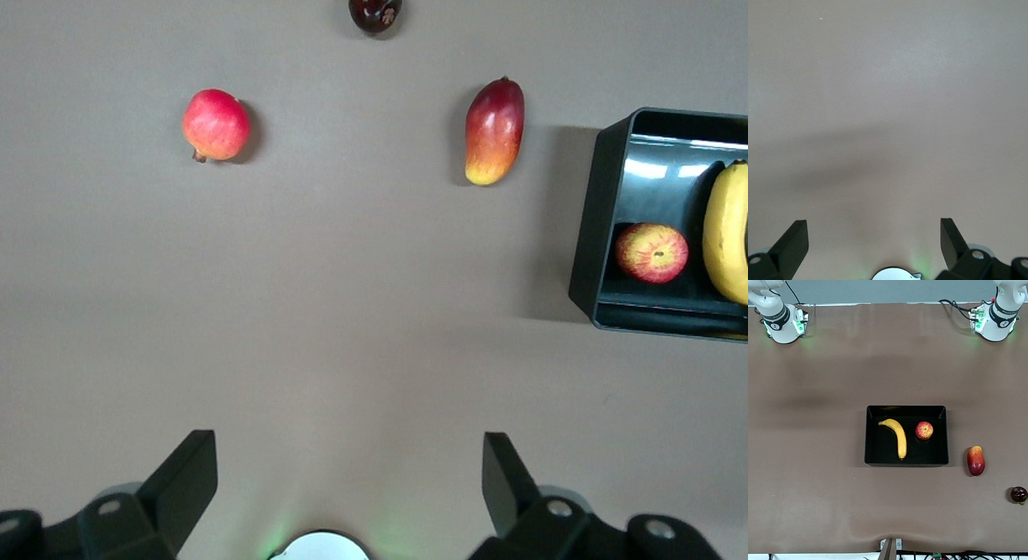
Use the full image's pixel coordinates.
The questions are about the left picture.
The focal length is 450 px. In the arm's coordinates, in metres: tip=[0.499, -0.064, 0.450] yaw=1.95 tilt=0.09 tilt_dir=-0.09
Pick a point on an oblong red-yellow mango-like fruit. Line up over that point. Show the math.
Oblong red-yellow mango-like fruit: pixel (495, 131)
Where the gripper would land: (384, 273)
Error right in the picture ≈ 0.133 m
Error up in the picture ≈ 0.172 m
Picture right, in the arm's axes = (cos(yaw), sin(yaw)) = (cos(1.95), sin(1.95)) = (-0.370, 0.929)
Picture up, in the arm's axes = (-sin(yaw), cos(yaw)) = (-0.929, -0.370)
Move = error right · picture right + error up · picture up = 0.133 · (-0.370, 0.929) + 0.172 · (-0.929, -0.370) = (-0.209, 0.060) m
New position = tip + move = (0.499, -0.064) + (-0.209, 0.060) = (0.290, -0.004) m
Distance to move = √((-0.209)² + 0.060²) = 0.217 m
Lined up to begin with (within 0.02 m)? 0.217 ≥ 0.02, so no
